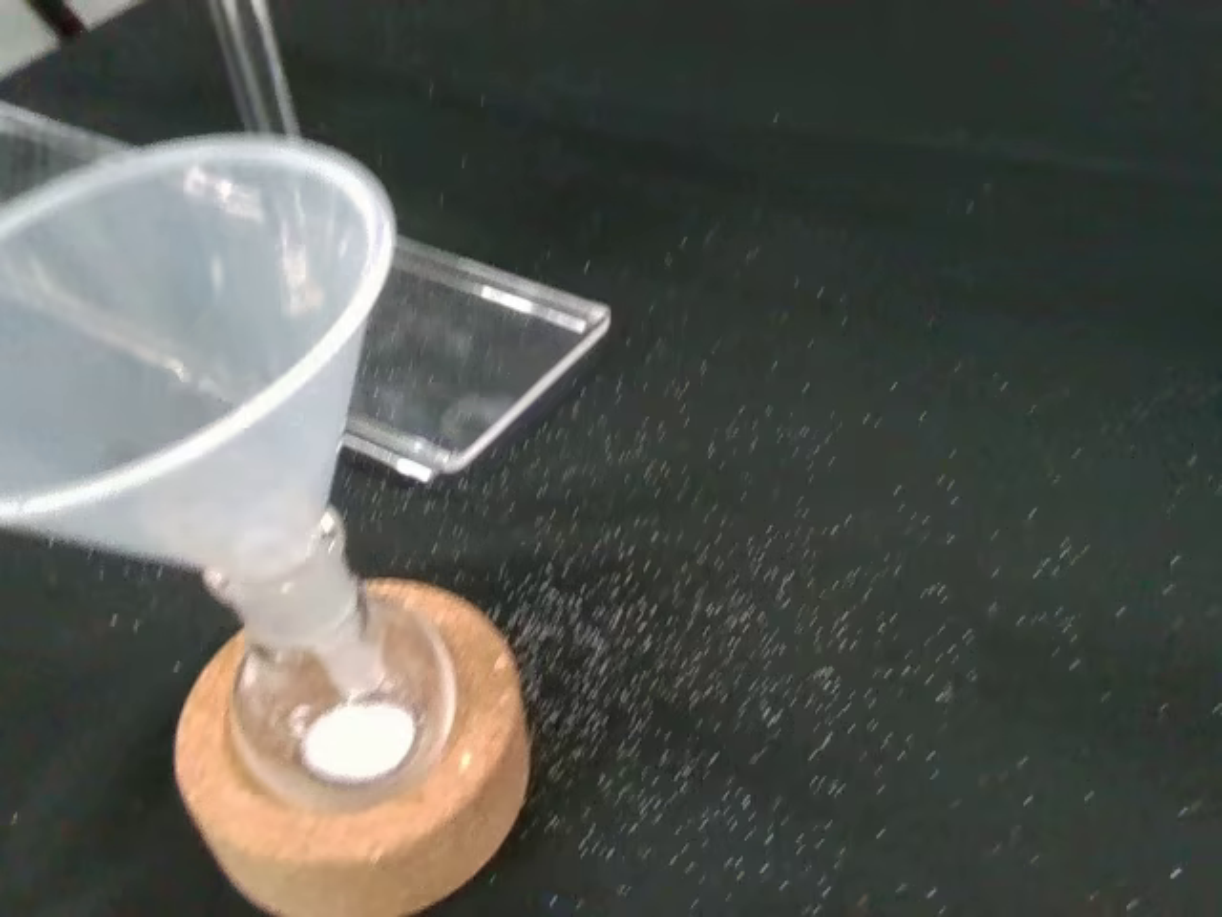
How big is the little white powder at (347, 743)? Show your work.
Real span ≈ 2.4 cm
Endpoints: (302, 743), (413, 743)
Apparent span = 413 - 302 = 111 px
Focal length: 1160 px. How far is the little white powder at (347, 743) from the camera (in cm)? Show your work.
Depth = focal length × real span / apparent span = 1160 × 2.4 / 111 = 25.1 cm
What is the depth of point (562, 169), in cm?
51.0
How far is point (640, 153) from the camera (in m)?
0.52
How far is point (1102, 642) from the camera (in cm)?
31.2
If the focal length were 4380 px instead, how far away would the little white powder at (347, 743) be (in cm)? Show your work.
Depth = focal length × real span / apparent span = 4380 × 2.4 / 111 = 94.7 cm
